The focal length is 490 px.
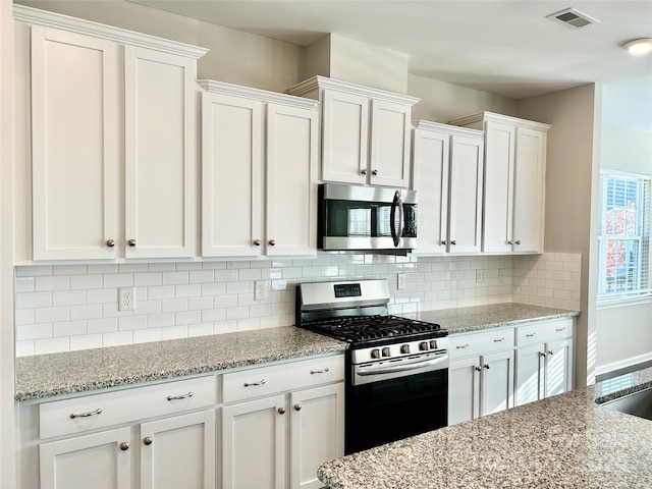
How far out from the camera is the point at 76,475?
2002 mm

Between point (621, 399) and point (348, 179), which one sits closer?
point (621, 399)

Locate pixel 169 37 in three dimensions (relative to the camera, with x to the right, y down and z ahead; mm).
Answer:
(-876, -1162, 2762)

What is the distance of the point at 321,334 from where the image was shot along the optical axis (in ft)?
9.59

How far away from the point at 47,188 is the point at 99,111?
0.42m

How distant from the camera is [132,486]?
6.99 ft

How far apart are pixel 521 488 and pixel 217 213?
1.93m

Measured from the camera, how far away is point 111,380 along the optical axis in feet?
6.67

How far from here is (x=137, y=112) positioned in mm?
2354

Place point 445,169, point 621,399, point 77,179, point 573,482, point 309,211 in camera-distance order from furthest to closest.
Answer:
point 445,169 → point 309,211 → point 77,179 → point 621,399 → point 573,482

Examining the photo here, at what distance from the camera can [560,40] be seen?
3.08m

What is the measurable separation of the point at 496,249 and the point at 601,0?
193cm

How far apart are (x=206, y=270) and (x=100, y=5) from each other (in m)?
1.51

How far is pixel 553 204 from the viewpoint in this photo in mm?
4227

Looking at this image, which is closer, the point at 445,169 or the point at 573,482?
the point at 573,482

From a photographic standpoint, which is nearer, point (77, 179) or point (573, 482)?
point (573, 482)

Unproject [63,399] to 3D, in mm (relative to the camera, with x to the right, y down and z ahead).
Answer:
(-1039, 615, 1951)

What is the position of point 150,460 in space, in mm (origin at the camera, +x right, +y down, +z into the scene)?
(-770, 948, 2158)

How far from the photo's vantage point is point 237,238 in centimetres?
268

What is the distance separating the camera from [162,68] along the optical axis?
242 centimetres

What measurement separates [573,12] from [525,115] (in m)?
1.88

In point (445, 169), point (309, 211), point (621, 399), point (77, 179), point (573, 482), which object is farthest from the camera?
point (445, 169)

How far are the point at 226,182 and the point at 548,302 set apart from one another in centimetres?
309
